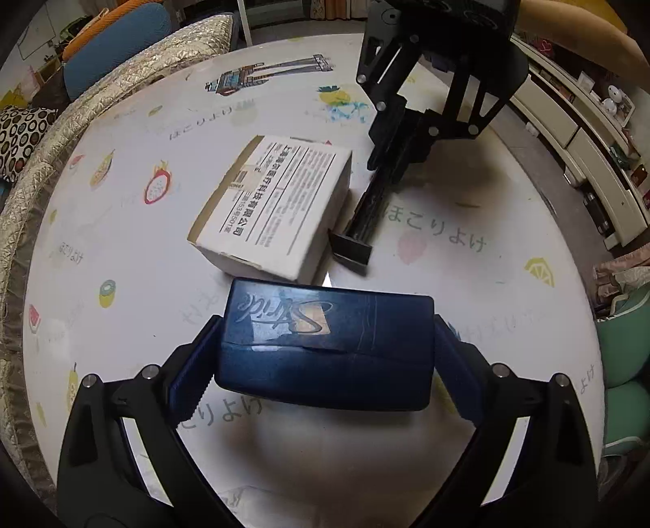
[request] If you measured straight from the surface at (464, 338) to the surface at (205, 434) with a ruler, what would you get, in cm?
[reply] 17.4cm
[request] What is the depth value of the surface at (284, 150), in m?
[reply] 0.144m
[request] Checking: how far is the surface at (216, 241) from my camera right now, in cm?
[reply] 12.0cm
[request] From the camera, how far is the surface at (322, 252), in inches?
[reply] 5.8in
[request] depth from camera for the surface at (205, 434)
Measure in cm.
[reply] 11.2cm
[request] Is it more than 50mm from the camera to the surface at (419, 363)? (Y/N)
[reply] Y
